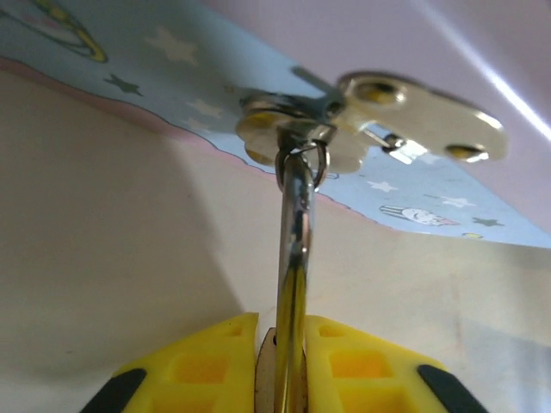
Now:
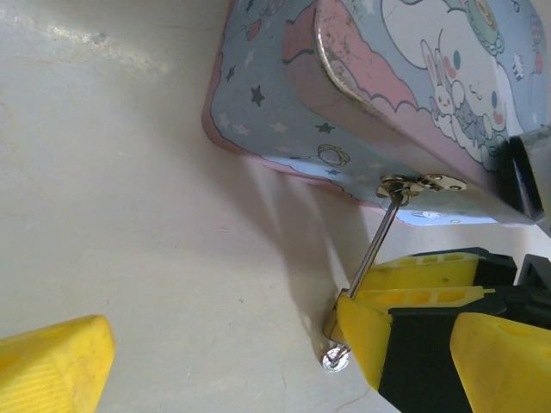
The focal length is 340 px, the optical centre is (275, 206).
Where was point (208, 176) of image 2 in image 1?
out of view
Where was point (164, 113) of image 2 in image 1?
out of view
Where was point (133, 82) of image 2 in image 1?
out of view
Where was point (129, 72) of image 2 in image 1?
out of view
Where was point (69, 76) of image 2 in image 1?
out of view
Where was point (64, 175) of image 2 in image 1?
out of view
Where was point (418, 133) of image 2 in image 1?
out of view
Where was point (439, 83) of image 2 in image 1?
out of view
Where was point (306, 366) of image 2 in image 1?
out of view
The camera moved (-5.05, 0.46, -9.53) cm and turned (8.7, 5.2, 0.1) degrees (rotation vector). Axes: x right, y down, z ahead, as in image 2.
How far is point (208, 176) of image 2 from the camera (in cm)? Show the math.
Match in image 1: out of view, so can't triangulate
Estimated depth ≈ 14.6 cm
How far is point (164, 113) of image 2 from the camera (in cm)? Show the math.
Match in image 1: out of view, so can't triangulate
Estimated depth ≈ 13.6 cm
